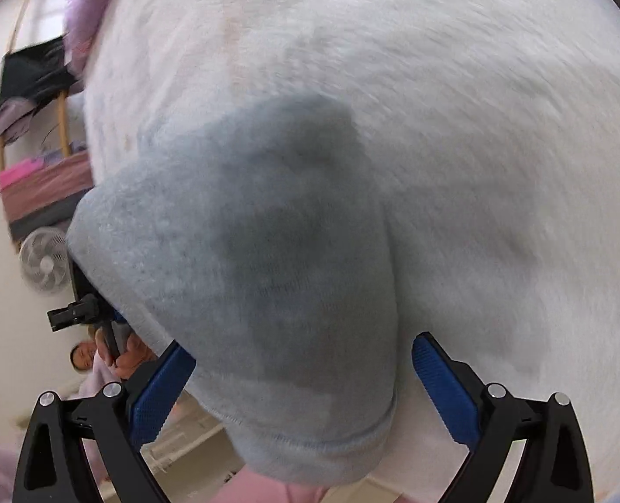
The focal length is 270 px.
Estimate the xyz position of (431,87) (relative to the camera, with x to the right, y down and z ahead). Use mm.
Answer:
(40, -54, 70)

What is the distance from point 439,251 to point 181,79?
8.53 inches

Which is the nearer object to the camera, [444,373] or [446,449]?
[444,373]

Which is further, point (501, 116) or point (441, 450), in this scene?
point (441, 450)

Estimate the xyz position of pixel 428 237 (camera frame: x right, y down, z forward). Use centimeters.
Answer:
(4.5, -0.6, 9.5)

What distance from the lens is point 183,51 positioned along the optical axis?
153 mm

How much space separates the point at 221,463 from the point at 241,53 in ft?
5.669

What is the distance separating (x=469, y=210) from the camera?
80 millimetres

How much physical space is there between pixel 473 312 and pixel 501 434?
56 mm

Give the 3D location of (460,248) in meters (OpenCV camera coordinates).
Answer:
(0.055, -0.001, 0.088)

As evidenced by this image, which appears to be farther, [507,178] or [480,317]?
[480,317]

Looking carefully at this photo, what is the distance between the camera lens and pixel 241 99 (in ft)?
0.420

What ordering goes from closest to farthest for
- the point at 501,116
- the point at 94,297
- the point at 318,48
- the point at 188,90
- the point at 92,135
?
1. the point at 501,116
2. the point at 318,48
3. the point at 188,90
4. the point at 94,297
5. the point at 92,135

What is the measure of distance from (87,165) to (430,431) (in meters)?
1.690

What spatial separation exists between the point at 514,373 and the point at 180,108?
10.77 inches

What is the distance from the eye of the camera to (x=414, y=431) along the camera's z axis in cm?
13.4

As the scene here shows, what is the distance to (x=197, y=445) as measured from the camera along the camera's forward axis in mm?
1144

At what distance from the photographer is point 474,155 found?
0.071 m

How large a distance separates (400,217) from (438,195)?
0.061ft

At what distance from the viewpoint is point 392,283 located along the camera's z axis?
0.109 metres

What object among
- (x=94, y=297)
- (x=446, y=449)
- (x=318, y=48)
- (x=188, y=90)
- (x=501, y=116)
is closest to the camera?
(x=501, y=116)

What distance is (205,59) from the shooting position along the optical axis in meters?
0.137

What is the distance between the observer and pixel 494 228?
0.250 feet
